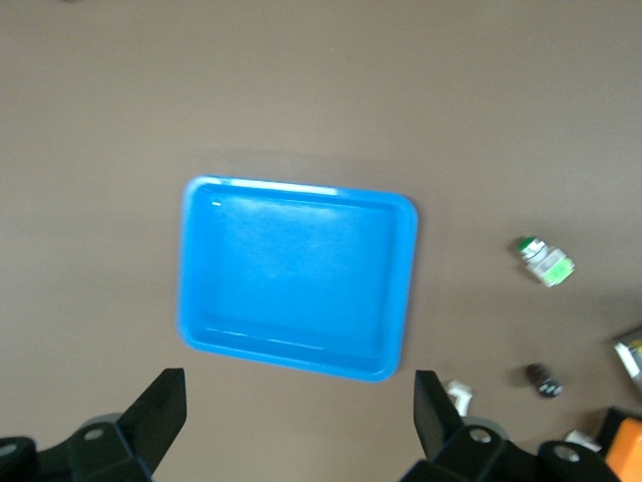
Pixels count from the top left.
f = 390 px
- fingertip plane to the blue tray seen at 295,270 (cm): 41.1
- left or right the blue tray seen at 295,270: left
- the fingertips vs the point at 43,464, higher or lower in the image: higher
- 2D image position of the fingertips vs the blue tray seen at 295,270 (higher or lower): lower
